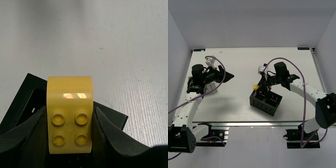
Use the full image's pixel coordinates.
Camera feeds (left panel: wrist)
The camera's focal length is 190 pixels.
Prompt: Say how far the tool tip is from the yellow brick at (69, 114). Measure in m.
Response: 0.021

